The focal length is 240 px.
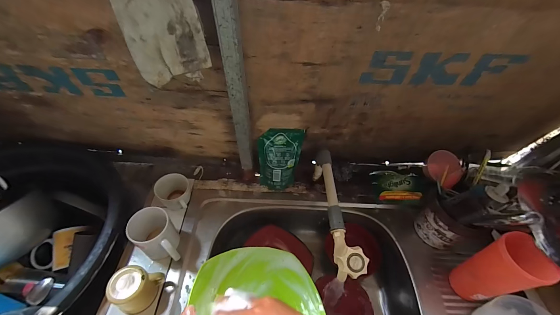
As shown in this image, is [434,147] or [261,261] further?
[434,147]

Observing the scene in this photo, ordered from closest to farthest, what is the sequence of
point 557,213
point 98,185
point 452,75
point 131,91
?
point 557,213, point 452,75, point 131,91, point 98,185

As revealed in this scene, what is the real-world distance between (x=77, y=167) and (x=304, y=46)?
69.5cm

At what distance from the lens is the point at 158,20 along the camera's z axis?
335 mm

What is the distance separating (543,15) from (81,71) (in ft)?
2.683

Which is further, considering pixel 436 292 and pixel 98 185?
pixel 98 185

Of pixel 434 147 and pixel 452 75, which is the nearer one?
pixel 452 75

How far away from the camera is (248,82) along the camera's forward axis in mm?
482

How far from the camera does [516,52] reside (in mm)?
436

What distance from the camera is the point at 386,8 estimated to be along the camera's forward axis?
0.372 metres

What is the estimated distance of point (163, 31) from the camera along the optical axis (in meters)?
0.345

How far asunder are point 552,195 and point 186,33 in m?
0.605

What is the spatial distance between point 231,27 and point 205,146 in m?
0.372

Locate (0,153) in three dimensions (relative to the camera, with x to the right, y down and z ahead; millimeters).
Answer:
(-773, -12, 673)

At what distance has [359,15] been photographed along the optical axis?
0.381 metres

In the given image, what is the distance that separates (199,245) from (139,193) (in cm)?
28.2

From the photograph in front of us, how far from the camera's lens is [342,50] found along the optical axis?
1.411 feet

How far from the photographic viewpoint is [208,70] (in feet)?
1.530

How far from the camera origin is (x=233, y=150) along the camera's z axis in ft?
2.244

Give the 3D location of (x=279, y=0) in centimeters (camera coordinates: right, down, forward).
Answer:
(0.0, -23.3, 36.1)

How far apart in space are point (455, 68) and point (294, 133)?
345 millimetres

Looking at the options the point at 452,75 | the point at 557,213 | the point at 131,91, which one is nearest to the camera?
the point at 557,213

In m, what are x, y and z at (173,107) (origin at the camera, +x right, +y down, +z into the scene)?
(-0.242, -0.114, 0.556)
